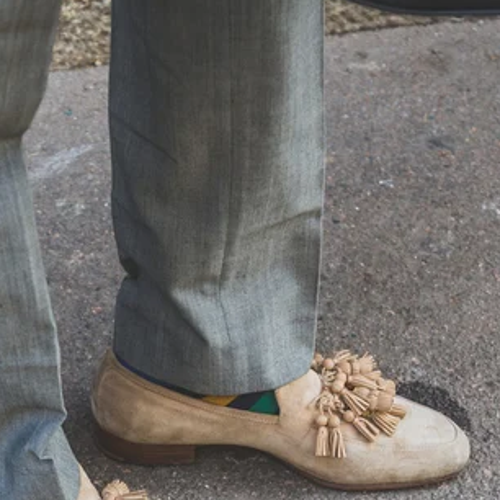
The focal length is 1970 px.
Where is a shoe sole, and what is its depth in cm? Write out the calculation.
Location: (190, 455)
Opposite edges: (98, 445), (455, 477)
Size in pixels = √((455 - 98)² + (477 - 445)²) = 358 px
Real size ≈ 27.2 cm
Distance = focal length · real size / size in pixels = 1970 · 27.2 / 358 = 149.7 cm
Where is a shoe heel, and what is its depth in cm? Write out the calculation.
Location: (141, 451)
Opposite edges: (95, 440), (193, 459)
Size in pixels = √((193 - 95)² + (459 - 440)²) = 100 px
Real size ≈ 7.6 cm
Distance = focal length · real size / size in pixels = 1970 · 7.6 / 100 = 149.7 cm
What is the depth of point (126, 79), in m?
1.365
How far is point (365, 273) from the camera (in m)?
1.709
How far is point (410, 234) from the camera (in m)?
1.756
